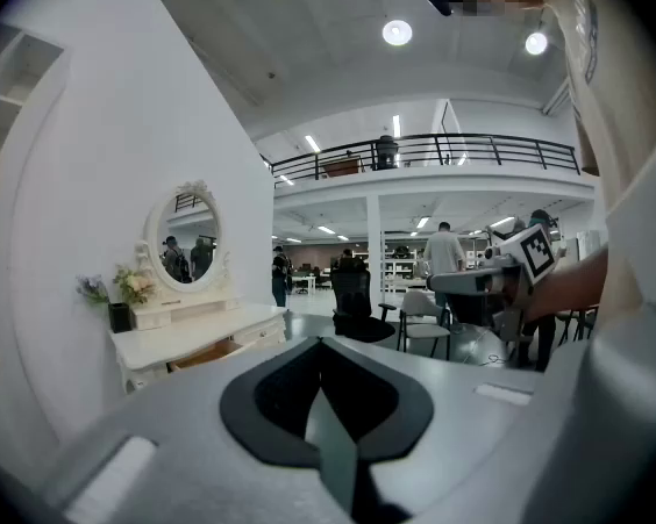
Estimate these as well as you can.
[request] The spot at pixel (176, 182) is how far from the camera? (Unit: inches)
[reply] Roughly 31.3 inches from the viewpoint.
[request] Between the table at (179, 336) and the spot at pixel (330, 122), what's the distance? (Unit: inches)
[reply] Around 235.4 inches, point to point.
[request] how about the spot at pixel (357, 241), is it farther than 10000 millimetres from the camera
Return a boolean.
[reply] false
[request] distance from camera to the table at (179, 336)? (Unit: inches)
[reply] The depth is 24.5 inches.
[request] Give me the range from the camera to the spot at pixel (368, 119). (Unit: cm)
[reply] 424.1 centimetres from the camera.
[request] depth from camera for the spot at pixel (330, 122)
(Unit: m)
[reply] Roughly 4.409 metres from the viewpoint.
